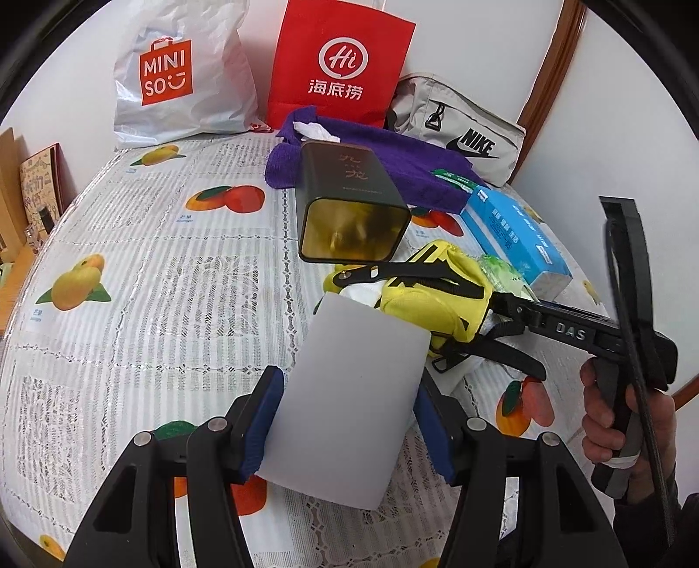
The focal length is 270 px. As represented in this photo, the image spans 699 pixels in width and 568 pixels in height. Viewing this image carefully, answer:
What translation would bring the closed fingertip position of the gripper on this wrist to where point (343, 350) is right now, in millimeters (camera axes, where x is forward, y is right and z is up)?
(-21, -1, 15)

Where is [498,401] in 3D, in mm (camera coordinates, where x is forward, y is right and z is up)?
(177, 121, -78)

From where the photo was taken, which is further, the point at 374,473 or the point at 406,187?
the point at 406,187

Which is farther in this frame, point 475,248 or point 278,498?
point 475,248

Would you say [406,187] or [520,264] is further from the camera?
[406,187]

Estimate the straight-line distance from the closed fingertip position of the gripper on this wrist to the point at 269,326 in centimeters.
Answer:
6.8

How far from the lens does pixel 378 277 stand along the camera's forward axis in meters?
0.198

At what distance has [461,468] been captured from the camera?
0.200ft

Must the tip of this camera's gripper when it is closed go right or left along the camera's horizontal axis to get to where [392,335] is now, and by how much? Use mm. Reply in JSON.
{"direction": "right", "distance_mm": 21}

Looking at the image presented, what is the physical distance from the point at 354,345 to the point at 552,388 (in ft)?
0.755

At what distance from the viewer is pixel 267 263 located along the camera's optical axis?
206 millimetres

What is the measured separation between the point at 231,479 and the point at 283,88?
20.29 inches

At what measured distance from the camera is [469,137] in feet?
1.432

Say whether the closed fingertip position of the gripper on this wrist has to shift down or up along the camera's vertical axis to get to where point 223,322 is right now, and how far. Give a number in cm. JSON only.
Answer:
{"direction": "up", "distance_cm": 2.2}

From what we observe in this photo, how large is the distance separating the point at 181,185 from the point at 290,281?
0.194 m

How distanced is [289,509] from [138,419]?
99 mm

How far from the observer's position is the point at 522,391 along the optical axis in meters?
0.187

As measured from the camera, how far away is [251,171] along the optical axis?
0.287 meters

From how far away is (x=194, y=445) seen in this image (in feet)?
0.203

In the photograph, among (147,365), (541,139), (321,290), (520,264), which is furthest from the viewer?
(541,139)

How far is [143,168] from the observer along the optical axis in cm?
25.2

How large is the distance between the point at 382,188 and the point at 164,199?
0.742ft

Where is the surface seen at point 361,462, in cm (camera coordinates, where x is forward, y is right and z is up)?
(8.8, 0.6, -6.0)

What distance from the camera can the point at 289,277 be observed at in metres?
0.202

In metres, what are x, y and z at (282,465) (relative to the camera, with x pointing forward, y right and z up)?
(0.084, -0.023, -0.060)

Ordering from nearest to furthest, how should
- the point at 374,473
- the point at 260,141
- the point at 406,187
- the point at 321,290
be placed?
the point at 374,473
the point at 321,290
the point at 406,187
the point at 260,141

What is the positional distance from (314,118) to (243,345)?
1.324ft
